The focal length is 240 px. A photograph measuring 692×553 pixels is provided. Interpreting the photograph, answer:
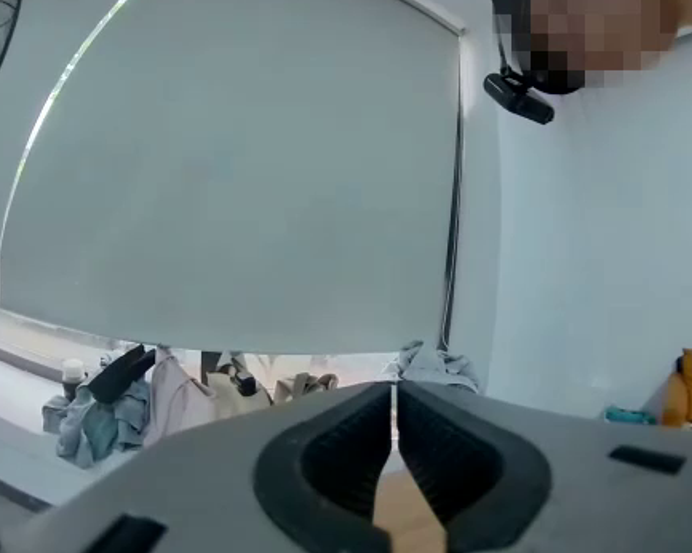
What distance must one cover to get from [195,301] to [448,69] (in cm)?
164.8

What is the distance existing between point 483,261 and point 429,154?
549mm

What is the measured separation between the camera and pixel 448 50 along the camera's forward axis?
1.006 metres

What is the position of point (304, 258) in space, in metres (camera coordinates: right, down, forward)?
(-0.139, -0.060, 0.804)

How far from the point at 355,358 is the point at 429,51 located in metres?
1.636

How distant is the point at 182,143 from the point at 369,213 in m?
0.687

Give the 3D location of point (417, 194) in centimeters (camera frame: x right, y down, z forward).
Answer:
(30.2, -35.4, 95.3)

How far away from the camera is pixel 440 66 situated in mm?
985

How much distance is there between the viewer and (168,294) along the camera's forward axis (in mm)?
661

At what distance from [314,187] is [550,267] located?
857 mm

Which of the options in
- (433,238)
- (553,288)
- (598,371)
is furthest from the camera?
(433,238)

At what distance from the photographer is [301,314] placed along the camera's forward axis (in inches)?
31.72

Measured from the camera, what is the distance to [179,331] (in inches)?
26.55

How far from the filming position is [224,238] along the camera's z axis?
28.13 inches

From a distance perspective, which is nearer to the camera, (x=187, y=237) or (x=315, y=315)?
(x=187, y=237)

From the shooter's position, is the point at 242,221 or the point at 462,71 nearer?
the point at 242,221

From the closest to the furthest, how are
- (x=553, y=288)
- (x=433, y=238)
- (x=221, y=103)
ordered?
1. (x=553, y=288)
2. (x=221, y=103)
3. (x=433, y=238)

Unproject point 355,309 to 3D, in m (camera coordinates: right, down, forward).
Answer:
(0.034, 0.120, 0.873)

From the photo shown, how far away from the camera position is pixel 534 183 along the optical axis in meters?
0.682

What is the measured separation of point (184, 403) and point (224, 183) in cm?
61.9

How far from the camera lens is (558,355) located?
560mm

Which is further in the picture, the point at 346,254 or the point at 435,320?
the point at 435,320

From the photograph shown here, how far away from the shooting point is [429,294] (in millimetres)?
991
